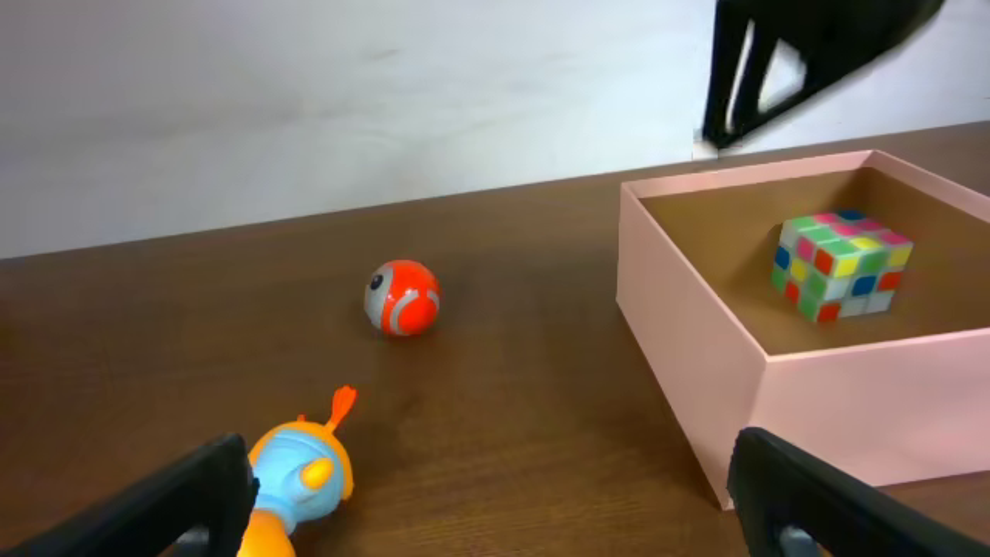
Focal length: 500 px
If the gripper's shell got scuffed by the multicoloured puzzle cube at [843, 263], which side, left or right in the camera's view, would the scuff most likely be on?
Answer: right
Of left or right, which half of the picture lacks the multicoloured puzzle cube at [843, 263]?
Answer: left
From which side should air be blown at the container at [681, 341] to move it toward the photo's middle, left or right?
Answer: right
If you covered the half of the photo that doesn't show the part of the container at [681, 341], which half would stay visible, left or right?
Answer: right
